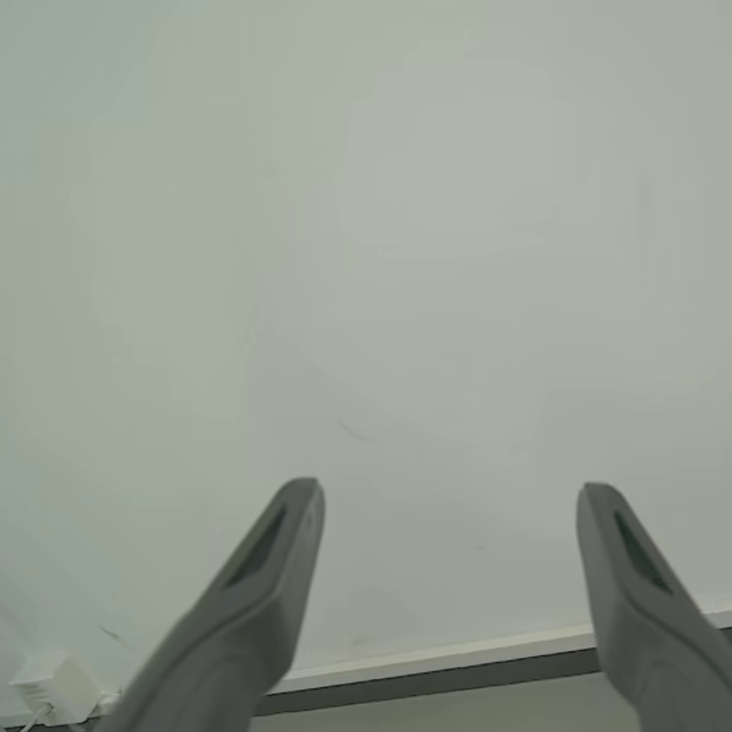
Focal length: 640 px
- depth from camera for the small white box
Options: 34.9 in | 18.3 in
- 34.9 in
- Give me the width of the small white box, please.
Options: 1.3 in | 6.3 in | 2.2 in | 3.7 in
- 3.7 in
